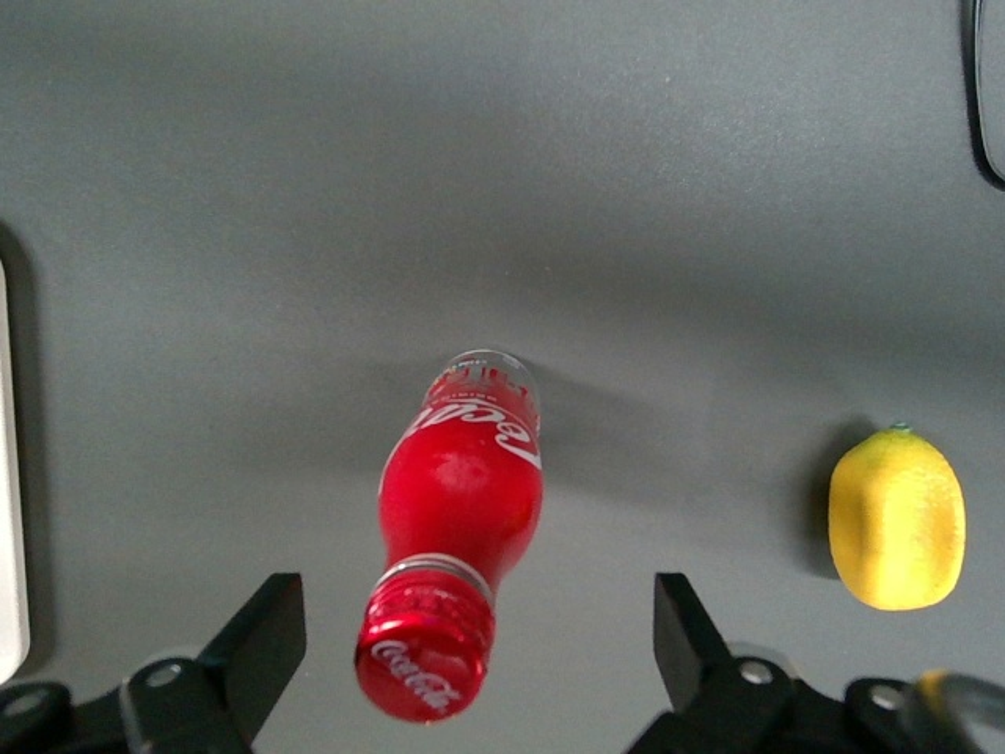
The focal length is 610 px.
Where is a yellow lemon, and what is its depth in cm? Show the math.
Position in the image: (895, 520)
Opposite edges: (897, 424), (897, 610)
Apparent span = 610 - 424 = 186 px
Actual span ~ 8.2 cm
Distance from the camera = focal length * actual span / apparent span = 610 * 8.2 / 186 = 26.9 cm
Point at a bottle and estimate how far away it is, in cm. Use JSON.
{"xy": [459, 536], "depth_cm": 15.0}
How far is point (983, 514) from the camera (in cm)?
30.1
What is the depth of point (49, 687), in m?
0.10
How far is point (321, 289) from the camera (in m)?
0.28
